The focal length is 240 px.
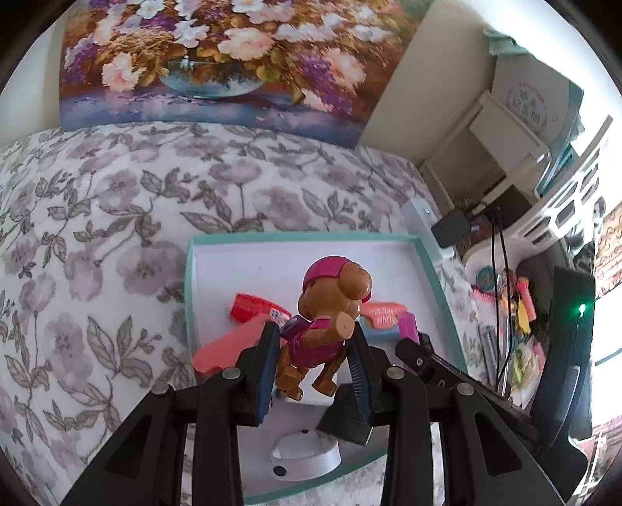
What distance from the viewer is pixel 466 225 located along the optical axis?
28.2 cm

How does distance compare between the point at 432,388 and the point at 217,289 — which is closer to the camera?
the point at 432,388

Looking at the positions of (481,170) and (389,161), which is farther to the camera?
(481,170)

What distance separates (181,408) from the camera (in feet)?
0.206

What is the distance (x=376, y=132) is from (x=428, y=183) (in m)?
0.199

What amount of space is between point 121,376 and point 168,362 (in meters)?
0.050

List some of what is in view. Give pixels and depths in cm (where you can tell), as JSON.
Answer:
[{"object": "white plug", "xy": [307, 453]}, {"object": "brown toy dog", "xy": [327, 323], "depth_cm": 11.0}, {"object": "flowered grey bedspread", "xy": [96, 241]}, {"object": "flower painting", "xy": [217, 62]}, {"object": "white tray", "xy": [304, 236], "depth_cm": 24.2}]

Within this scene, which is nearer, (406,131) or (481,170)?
(406,131)

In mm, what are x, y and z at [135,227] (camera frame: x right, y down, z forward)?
(-183, -41, 200)

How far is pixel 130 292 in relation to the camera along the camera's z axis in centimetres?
17.4

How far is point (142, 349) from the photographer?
159mm

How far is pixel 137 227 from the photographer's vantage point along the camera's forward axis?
0.201m

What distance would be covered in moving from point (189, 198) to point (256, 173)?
9.8cm

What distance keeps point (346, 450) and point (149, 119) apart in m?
0.523

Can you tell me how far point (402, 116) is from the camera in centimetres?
42.7

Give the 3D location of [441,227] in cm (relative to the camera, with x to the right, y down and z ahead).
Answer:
(20.0, -6.0, 32.2)

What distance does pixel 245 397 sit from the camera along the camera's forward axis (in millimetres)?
71

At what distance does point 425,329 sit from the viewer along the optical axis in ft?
0.912
